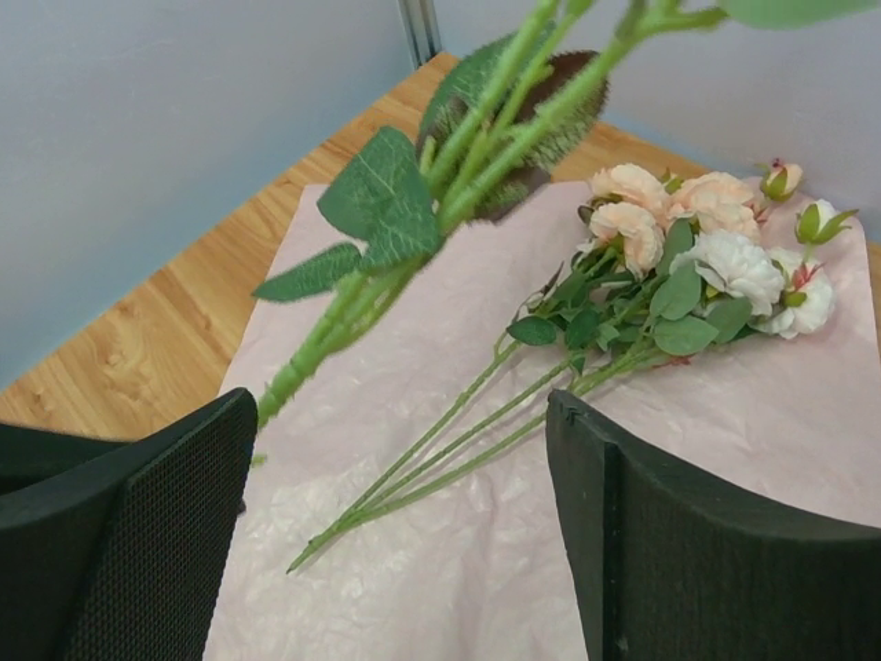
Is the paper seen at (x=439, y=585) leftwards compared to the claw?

Nope

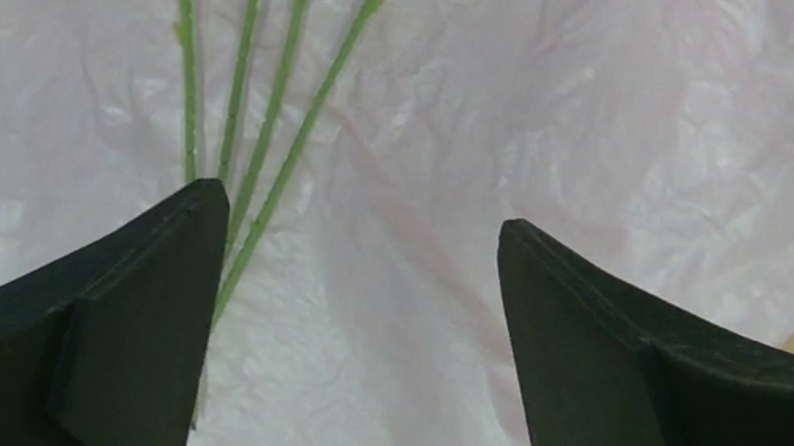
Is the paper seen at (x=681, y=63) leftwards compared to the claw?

Nope

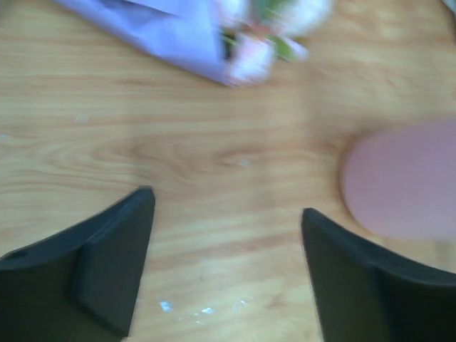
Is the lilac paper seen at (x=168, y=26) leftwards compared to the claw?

Yep

